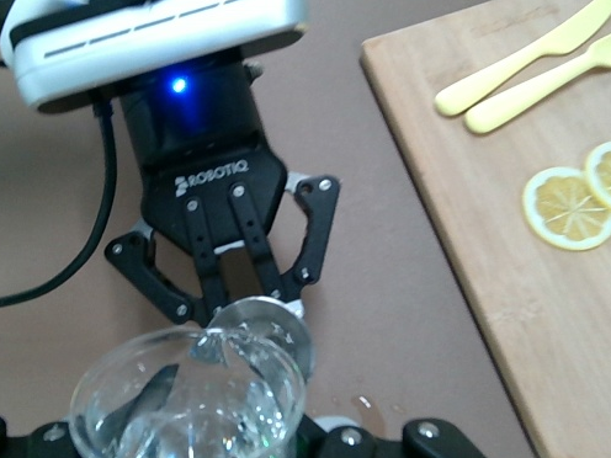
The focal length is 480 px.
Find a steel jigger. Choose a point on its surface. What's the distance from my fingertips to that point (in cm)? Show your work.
Where the fingertips would meet: pixel (216, 391), depth: about 16.4 cm
Steel jigger: pixel (264, 325), depth: about 20.0 cm
Ahead = object depth - fingertip depth = 20.0 - 16.4 = 3.6 cm
Right of the fingertips: about 1.8 cm
Down from the fingertips: about -1.4 cm
Straight-line distance = sqrt(ahead^2 + right^2 + down^2) = sqrt(3.6^2 + 1.8^2 + (-1.4)^2) = 4.3 cm
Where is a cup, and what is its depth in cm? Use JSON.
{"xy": [186, 424], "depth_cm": 12.3}
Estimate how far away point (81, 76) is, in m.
0.179
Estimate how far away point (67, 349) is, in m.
0.358
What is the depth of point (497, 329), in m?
0.300
